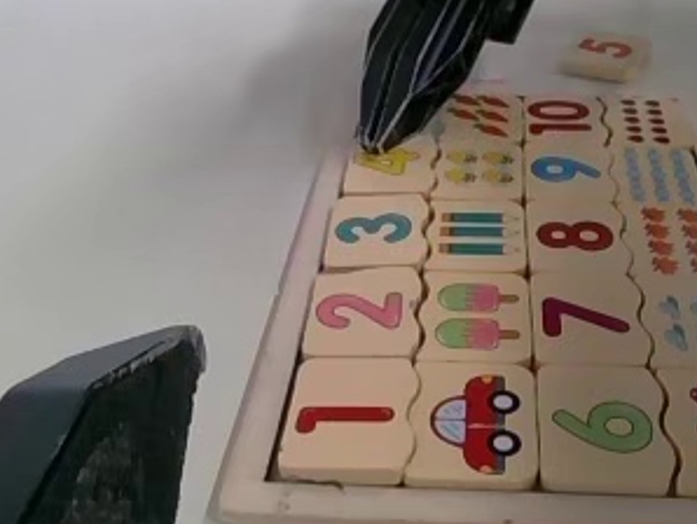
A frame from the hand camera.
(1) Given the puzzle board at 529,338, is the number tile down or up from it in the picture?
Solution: Down.
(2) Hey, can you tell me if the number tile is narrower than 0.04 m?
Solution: Yes.
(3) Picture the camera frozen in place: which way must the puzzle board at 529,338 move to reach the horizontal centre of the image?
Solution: Left.
